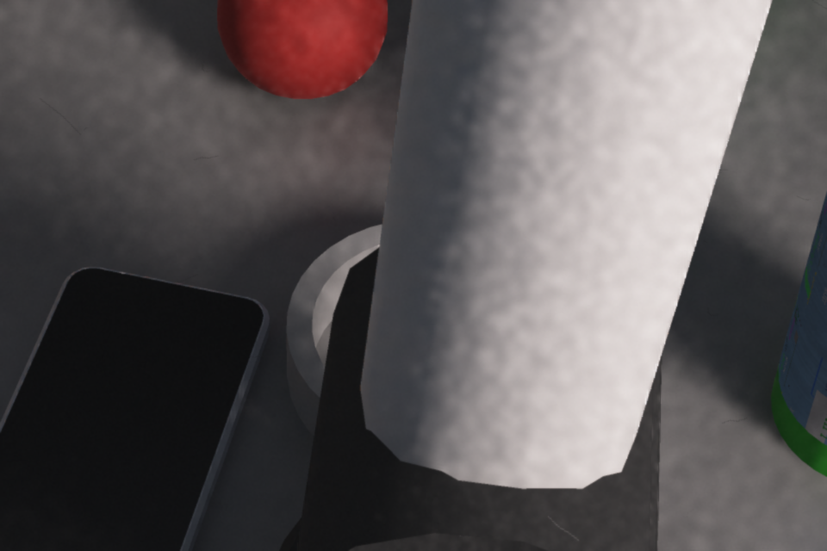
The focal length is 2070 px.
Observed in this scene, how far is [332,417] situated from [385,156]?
0.805 ft

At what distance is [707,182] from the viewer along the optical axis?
424 millimetres

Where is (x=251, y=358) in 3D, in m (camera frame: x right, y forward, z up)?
(-0.053, 0.682, -0.027)

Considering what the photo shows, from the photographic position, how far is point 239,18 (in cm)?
73.7

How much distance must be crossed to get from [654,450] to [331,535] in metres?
0.09

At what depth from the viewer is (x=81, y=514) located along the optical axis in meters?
0.64

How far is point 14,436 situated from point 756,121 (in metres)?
0.30

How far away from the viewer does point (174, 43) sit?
2.588 ft

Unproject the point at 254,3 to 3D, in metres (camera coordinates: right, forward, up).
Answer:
(-0.056, 0.733, 0.096)

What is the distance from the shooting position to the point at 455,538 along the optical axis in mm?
475

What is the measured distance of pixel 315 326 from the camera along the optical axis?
687mm

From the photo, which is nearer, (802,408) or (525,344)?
(525,344)

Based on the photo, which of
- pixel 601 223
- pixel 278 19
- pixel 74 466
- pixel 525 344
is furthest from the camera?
pixel 278 19

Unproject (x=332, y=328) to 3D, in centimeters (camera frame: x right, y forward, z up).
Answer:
(-2.2, 56.6, -1.4)

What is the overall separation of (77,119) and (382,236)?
0.32 meters

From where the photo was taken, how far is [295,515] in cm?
65.2

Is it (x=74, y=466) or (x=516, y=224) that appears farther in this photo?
(x=74, y=466)

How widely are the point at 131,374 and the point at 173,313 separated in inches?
1.13

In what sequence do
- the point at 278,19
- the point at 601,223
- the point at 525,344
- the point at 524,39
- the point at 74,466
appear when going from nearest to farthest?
1. the point at 524,39
2. the point at 601,223
3. the point at 525,344
4. the point at 74,466
5. the point at 278,19

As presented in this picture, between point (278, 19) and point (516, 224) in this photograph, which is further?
point (278, 19)

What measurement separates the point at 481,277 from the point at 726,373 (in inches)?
11.07

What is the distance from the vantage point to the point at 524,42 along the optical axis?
0.38 meters

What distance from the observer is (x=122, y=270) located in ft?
2.34
